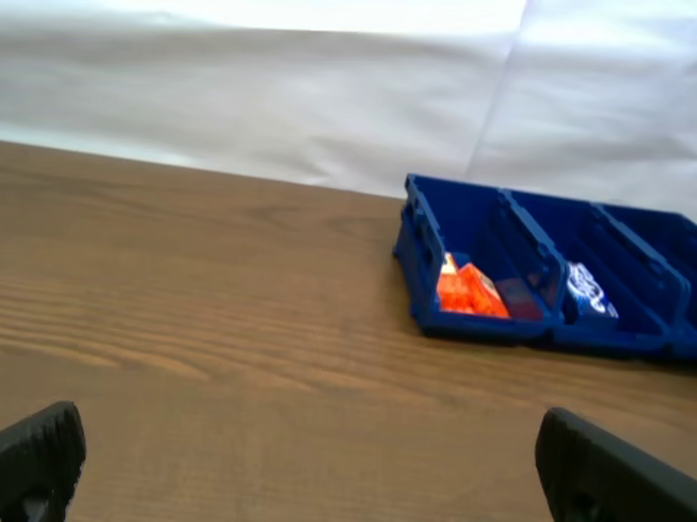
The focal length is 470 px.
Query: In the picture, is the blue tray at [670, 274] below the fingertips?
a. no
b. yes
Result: a.
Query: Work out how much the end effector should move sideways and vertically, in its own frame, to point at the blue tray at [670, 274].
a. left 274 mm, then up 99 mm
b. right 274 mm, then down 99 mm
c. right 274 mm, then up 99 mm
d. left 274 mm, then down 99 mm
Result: b.
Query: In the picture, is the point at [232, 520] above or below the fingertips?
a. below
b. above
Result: a.
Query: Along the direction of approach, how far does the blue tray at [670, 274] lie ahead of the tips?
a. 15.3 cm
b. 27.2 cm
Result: b.
